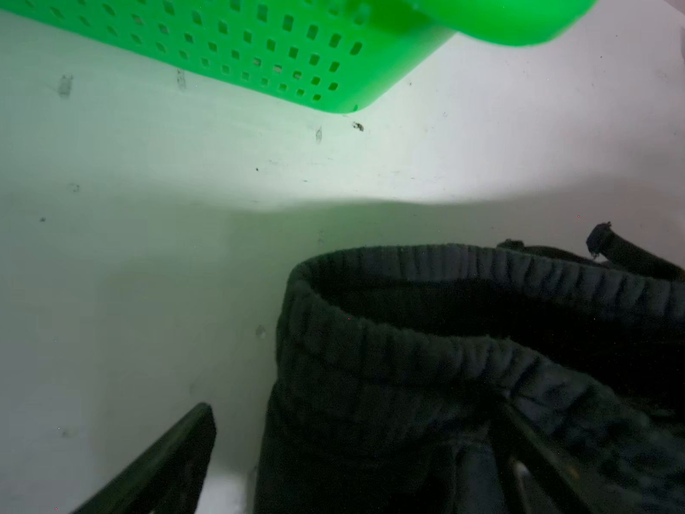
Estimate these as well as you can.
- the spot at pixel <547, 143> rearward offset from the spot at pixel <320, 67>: 105 mm.
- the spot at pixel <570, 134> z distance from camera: 223 mm.
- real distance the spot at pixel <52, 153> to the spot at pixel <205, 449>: 110 mm.
